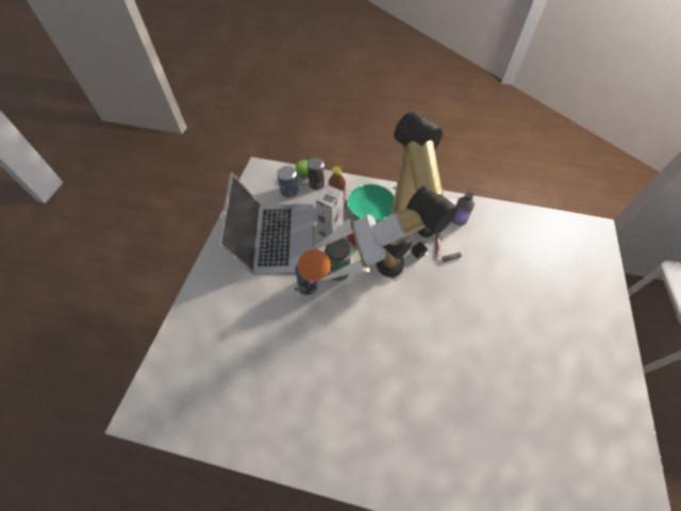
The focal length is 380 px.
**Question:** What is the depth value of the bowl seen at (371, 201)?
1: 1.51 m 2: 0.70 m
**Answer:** 1

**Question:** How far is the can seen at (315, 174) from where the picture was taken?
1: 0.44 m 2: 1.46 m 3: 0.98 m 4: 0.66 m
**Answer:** 2

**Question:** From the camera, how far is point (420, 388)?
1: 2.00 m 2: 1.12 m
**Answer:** 2

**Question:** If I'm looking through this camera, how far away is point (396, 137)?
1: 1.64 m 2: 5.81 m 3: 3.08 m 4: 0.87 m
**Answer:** 4

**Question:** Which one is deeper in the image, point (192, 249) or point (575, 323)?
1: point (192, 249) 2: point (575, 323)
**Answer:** 1

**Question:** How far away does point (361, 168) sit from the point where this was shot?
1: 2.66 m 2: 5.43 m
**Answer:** 1

